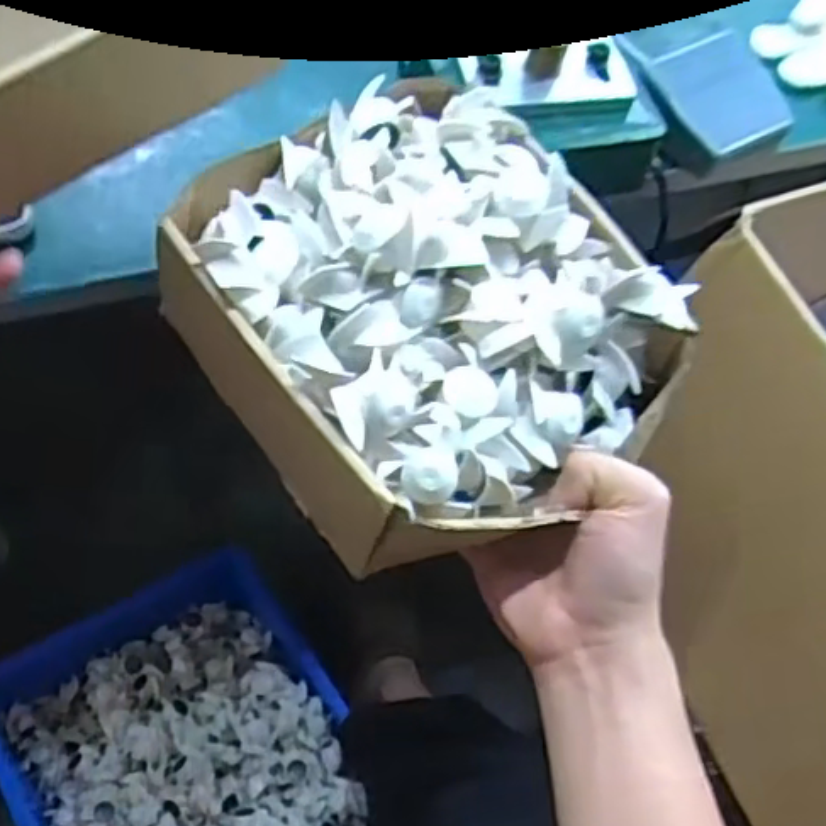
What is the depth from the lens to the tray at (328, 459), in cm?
46.3
